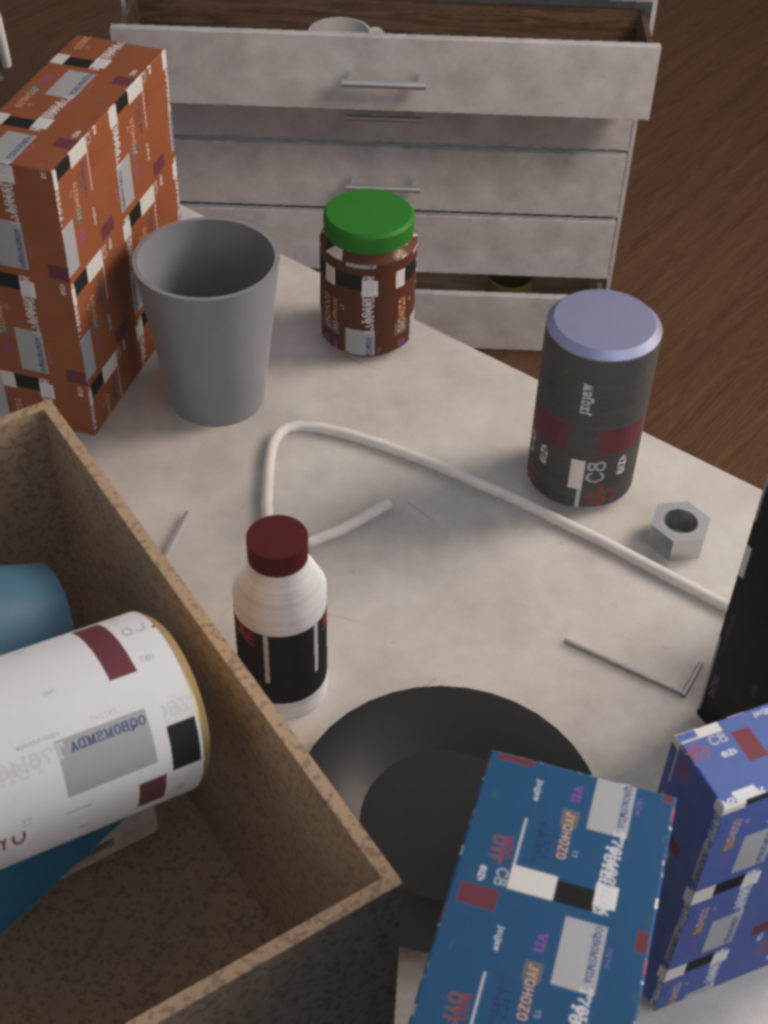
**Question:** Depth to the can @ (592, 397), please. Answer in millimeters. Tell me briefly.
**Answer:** Close to 779 millimetres.

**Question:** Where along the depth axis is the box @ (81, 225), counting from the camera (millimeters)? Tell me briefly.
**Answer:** 797 millimetres, roughly.

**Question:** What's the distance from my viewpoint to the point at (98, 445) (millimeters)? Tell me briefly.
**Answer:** Looks like 877 millimetres.

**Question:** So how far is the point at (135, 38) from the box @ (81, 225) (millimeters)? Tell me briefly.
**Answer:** ~1220 millimetres

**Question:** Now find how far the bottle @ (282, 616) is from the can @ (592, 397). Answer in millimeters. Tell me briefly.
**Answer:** 231 millimetres or so.

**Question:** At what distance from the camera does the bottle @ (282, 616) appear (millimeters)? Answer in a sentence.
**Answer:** The bottle @ (282, 616) sits about 669 millimetres away.

